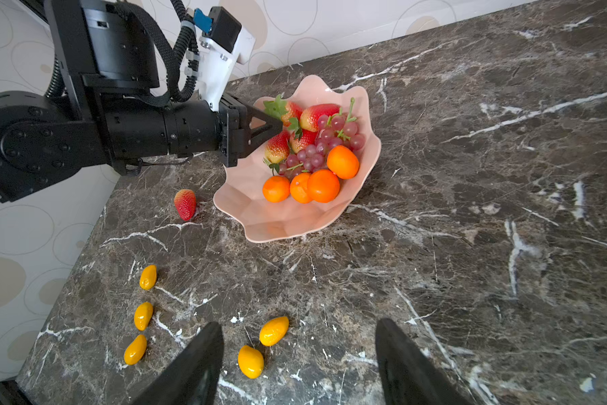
Reading this photo right to left, which comes first, the small oval yellow-orange fruit at [136, 350] or the small oval yellow fruit at [251, 360]? the small oval yellow fruit
Turn this picture upside down. Is the small oval yellow-orange fruit at [136, 350] then on the right or left of the small oval yellow fruit at [251, 360]? right
